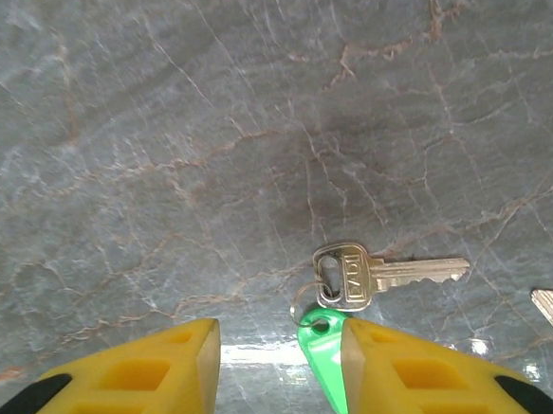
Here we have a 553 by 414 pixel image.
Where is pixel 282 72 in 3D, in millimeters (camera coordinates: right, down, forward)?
(2, -47, 129)

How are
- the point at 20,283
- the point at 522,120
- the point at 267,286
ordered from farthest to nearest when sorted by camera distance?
the point at 20,283, the point at 267,286, the point at 522,120

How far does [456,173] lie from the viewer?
124 millimetres

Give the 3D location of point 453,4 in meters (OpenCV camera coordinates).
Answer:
(0.057, -0.065, 0.116)

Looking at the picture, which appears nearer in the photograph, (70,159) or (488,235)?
(488,235)

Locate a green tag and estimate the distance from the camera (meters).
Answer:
(325, 358), 0.138 meters

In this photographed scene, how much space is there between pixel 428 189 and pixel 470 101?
32 mm

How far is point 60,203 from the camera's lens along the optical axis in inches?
6.01

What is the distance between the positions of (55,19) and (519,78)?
168 mm

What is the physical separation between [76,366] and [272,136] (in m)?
0.091

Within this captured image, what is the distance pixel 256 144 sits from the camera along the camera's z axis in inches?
5.29

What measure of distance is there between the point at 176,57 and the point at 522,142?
12.3 cm

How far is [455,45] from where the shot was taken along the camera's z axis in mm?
118

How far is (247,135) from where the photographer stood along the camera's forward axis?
134 millimetres

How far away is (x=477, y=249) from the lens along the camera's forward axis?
0.415ft

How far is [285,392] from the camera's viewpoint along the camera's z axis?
0.148 meters

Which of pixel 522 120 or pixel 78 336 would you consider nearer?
pixel 522 120

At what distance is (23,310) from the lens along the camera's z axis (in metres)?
0.164
